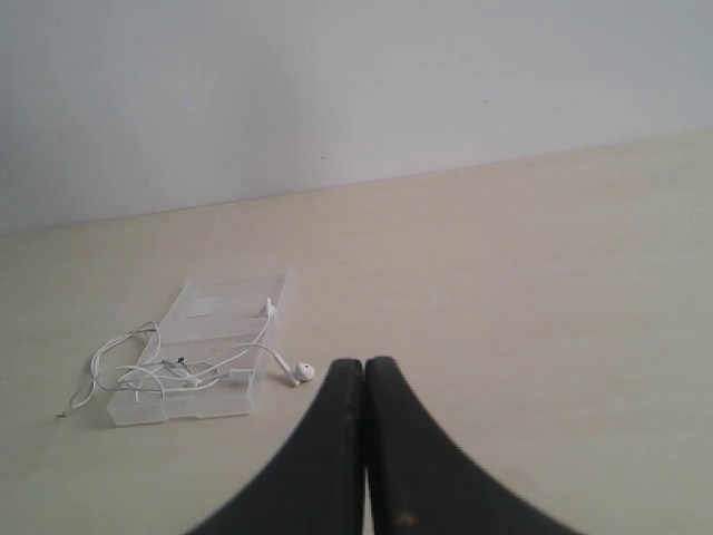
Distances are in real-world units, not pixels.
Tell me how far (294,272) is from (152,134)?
0.306 m

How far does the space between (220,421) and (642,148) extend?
0.573m

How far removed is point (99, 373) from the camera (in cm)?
47.7

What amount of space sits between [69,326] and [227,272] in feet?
0.532

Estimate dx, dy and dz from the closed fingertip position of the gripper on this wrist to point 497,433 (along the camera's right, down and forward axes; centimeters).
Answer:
(8.9, 8.5, 23.0)

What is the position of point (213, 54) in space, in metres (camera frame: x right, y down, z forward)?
(-0.167, -0.226, 0.652)

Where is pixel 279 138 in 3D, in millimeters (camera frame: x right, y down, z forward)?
(-98, -138, 709)

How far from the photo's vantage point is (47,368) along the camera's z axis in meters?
0.499

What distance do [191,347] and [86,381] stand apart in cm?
9.0

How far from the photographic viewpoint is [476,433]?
35.3 centimetres

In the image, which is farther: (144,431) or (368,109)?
(368,109)

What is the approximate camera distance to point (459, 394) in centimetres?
38.4

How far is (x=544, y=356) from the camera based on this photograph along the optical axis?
0.401 metres

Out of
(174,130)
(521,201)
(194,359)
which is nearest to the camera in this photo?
(194,359)

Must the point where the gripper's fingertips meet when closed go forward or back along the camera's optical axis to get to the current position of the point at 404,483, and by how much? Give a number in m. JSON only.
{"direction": "back", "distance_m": 0.048}

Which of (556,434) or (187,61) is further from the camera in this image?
(187,61)

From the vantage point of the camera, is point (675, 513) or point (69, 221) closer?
point (675, 513)

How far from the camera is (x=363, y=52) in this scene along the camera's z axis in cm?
63.9

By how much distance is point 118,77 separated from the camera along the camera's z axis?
676 millimetres

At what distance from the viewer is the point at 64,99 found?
0.697 m

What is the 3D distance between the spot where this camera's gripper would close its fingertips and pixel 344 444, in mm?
38

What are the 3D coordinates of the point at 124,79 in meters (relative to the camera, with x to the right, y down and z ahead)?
(-0.282, -0.203, 0.678)

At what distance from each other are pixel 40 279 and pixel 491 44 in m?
0.593

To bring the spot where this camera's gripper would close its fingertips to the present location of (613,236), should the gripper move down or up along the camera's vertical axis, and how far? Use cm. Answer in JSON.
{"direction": "up", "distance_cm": 4.2}

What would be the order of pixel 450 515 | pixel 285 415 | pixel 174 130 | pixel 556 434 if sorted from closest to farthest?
1. pixel 450 515
2. pixel 556 434
3. pixel 285 415
4. pixel 174 130

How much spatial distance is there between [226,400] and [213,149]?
40.1 centimetres

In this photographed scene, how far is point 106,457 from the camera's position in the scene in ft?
1.290
